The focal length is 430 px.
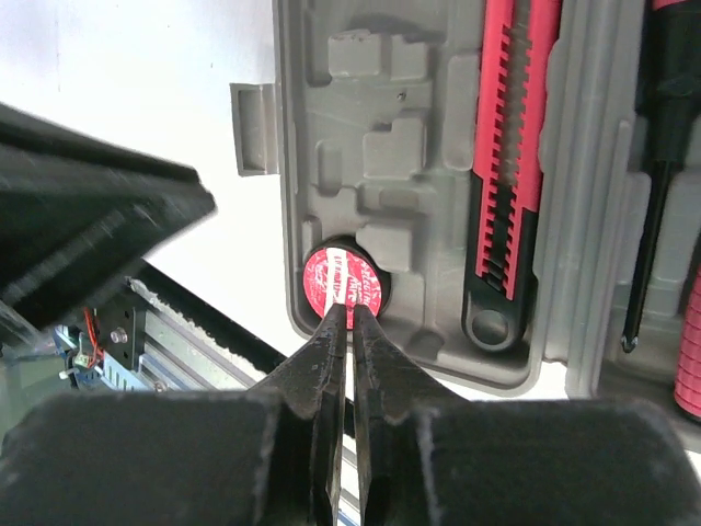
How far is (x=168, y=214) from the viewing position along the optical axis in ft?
0.527

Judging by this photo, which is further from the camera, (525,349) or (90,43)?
(90,43)

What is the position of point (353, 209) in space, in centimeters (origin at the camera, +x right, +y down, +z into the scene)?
(0.0, -2.5, 20.4)

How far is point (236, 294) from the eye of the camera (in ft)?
0.893

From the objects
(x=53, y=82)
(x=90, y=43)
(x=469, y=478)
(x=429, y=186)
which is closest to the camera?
(x=469, y=478)

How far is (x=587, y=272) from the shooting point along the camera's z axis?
0.473ft

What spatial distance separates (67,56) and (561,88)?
1.105 feet

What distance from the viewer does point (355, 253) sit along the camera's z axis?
19.7cm

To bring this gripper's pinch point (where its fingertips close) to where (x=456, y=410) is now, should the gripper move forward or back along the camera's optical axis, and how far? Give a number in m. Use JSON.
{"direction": "back", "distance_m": 0.113}

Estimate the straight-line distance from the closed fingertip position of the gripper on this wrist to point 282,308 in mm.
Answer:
112

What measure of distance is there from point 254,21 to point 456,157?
0.130m

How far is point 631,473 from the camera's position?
1.22 inches

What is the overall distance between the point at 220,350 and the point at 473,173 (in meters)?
0.211

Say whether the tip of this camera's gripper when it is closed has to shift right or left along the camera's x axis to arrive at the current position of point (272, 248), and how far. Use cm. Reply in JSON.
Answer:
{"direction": "left", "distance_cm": 4.5}

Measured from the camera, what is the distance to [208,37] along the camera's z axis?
23.2cm

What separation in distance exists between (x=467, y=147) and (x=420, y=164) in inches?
0.78

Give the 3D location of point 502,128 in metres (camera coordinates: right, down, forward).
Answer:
(0.054, -0.049, 0.156)

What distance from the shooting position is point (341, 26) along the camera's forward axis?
7.30 inches

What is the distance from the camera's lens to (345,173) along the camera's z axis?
0.666 ft

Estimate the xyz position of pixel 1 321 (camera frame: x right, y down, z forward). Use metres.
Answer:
(-0.111, 0.018, 0.133)

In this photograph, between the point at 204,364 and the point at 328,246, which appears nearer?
the point at 328,246

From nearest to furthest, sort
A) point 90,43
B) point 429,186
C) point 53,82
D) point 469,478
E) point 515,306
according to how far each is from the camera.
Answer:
point 469,478 → point 515,306 → point 429,186 → point 90,43 → point 53,82

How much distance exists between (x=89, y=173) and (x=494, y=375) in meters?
0.166

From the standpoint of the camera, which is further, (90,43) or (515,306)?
(90,43)

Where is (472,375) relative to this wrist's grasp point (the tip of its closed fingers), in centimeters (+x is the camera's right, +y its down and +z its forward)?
(5.1, 3.0, 2.9)

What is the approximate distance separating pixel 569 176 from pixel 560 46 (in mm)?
41

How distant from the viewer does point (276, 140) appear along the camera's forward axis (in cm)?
20.0
